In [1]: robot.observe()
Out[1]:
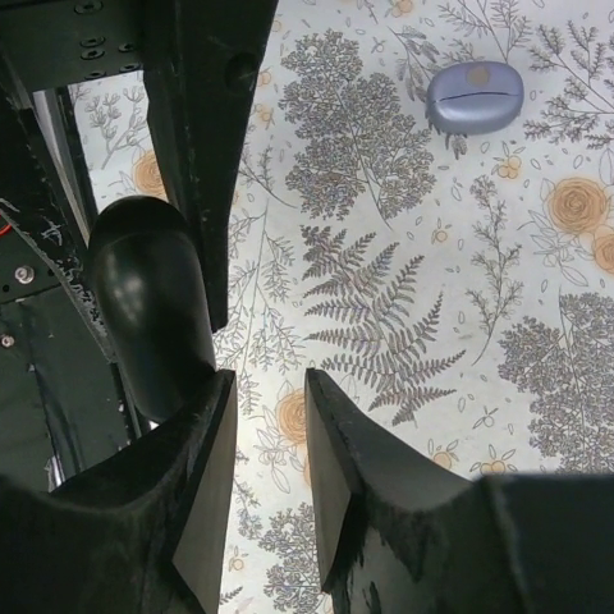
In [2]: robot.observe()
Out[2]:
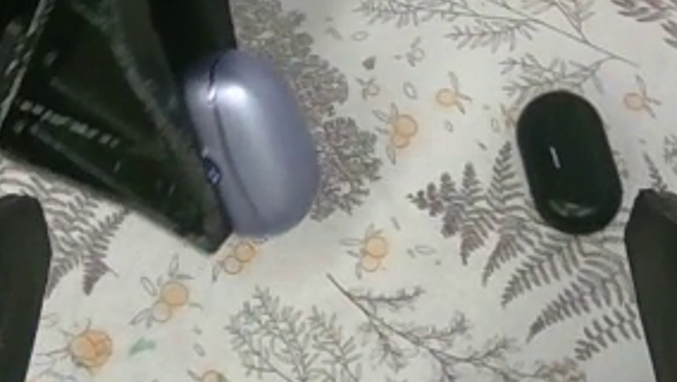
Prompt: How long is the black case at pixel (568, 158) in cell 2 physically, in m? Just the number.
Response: 0.066

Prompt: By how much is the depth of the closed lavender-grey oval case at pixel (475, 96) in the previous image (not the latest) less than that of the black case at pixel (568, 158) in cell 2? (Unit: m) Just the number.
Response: 0.085

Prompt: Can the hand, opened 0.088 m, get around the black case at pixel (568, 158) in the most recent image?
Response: Yes

